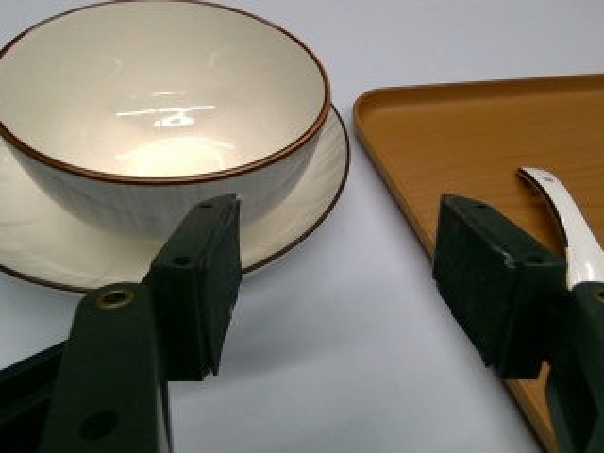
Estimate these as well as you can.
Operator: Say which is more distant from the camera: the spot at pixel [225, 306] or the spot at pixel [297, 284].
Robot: spot at pixel [297, 284]
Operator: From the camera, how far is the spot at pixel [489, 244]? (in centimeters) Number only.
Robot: 8
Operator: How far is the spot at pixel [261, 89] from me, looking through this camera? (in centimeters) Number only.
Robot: 18
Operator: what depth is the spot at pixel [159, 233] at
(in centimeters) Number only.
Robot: 13
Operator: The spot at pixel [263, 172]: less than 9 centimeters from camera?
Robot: no
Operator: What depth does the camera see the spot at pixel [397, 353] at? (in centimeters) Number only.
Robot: 16
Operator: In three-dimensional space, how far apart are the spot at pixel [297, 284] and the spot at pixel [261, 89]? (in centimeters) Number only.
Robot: 9
